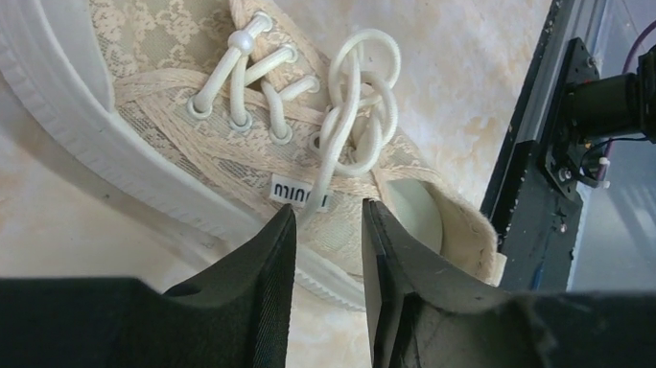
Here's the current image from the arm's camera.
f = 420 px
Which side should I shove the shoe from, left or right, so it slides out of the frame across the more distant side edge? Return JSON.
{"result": "left"}
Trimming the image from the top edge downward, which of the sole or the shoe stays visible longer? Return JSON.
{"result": "the sole"}
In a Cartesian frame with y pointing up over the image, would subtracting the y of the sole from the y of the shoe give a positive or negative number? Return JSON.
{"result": "positive"}
